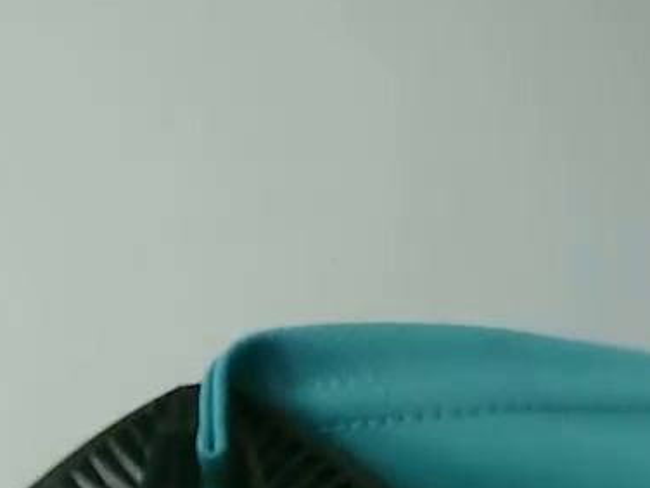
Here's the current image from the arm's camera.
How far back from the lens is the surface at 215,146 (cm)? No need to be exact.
approximately 63cm
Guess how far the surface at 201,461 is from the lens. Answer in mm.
approximately 120mm
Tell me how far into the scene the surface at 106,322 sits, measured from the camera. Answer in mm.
approximately 602mm
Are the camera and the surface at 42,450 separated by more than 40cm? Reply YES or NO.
YES
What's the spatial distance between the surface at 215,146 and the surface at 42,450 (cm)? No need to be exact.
approximately 27cm
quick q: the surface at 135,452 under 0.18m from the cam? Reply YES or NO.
YES
